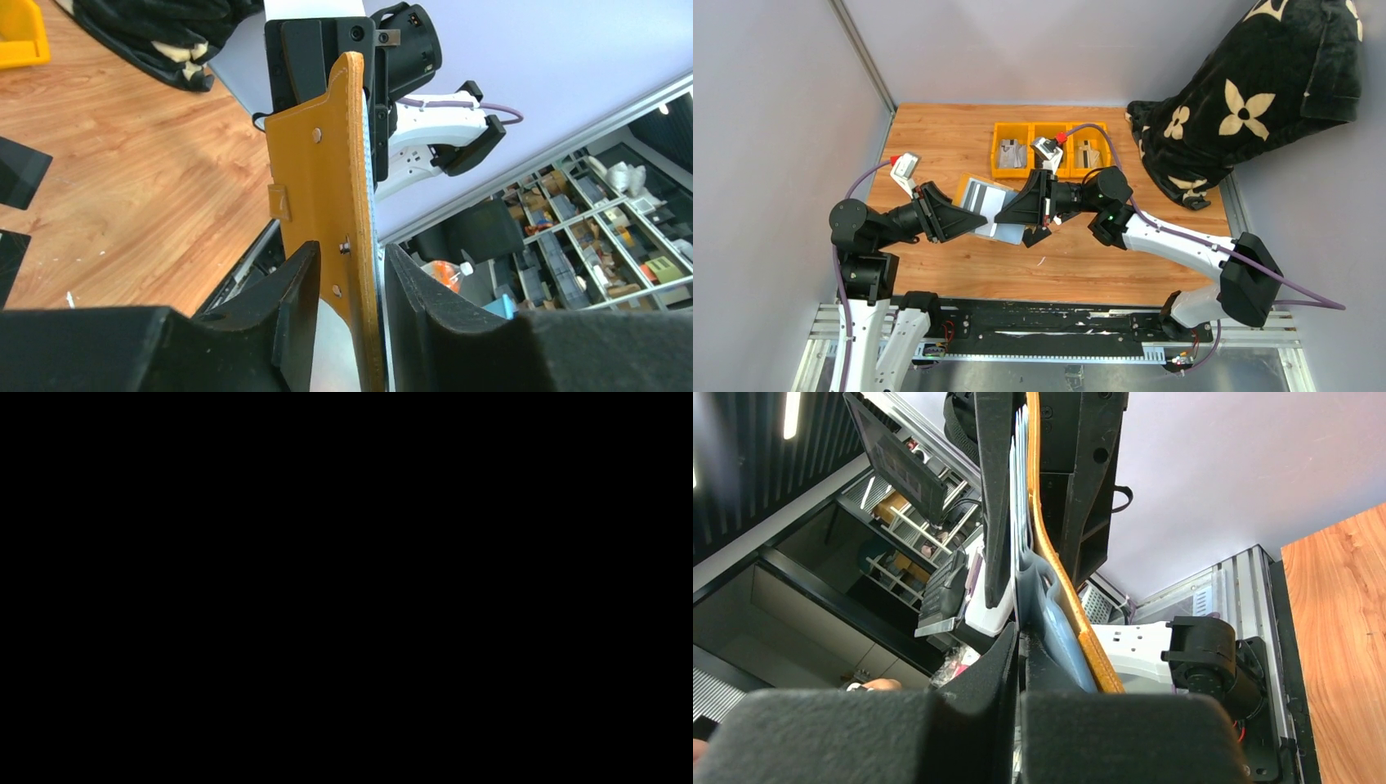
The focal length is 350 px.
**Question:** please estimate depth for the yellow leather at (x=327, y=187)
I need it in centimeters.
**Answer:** ~13.2 cm

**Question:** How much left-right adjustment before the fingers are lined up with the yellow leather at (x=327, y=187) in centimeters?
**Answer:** 0.9 cm to the left

